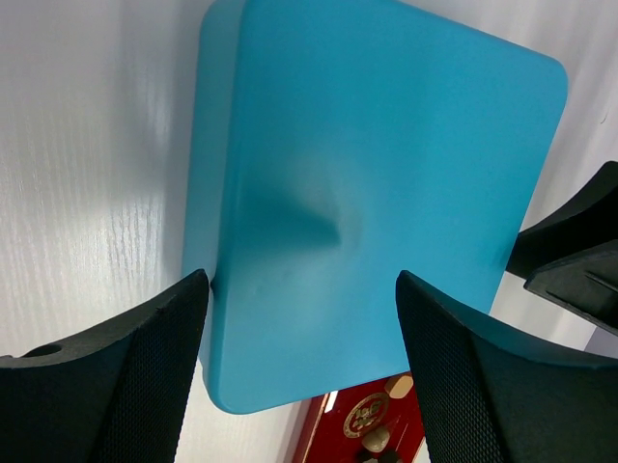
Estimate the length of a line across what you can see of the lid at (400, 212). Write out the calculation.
Physical span ~ 18.9 cm
Edges: (187, 197), (522, 222)
Span in the image = sqrt((522 - 187)**2 + (222 - 197)**2) = 336 px
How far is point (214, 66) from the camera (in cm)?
14.4
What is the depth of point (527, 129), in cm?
19.4
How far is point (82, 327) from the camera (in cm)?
19.3
